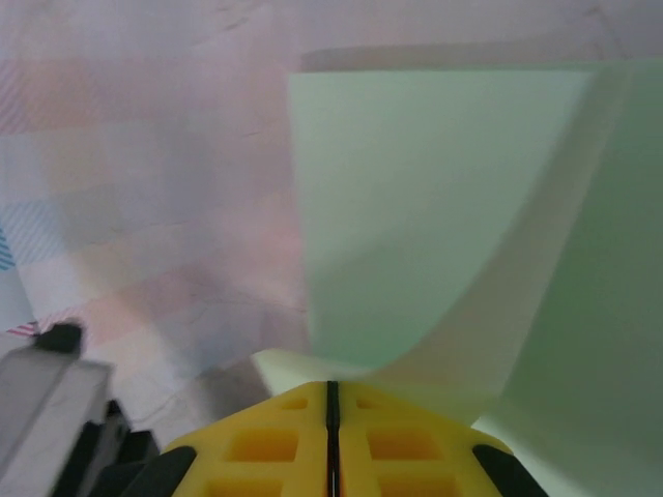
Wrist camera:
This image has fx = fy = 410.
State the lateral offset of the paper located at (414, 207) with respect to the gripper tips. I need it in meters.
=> 0.017 m to the right, approximately.
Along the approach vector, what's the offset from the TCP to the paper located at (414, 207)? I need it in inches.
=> Looks like 0.5 in.
